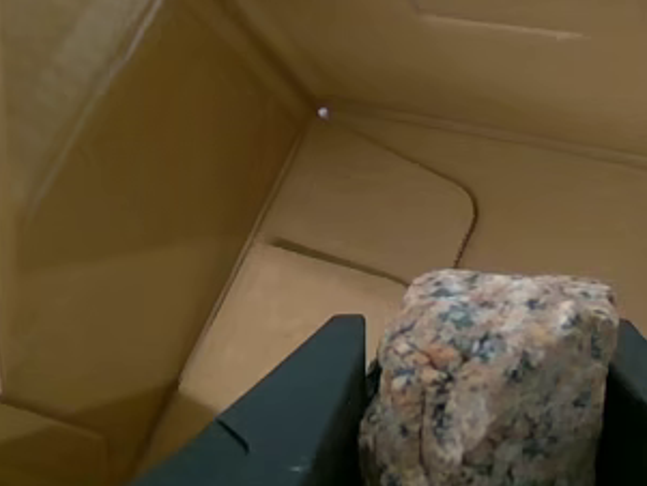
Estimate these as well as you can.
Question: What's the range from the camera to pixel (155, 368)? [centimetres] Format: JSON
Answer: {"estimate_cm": 33.1}

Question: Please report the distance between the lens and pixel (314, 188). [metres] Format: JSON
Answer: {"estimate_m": 0.350}

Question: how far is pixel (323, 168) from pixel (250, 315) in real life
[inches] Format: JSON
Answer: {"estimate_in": 2.7}

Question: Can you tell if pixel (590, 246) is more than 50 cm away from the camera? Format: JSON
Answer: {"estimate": false}

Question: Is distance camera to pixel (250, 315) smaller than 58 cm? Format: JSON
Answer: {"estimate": true}

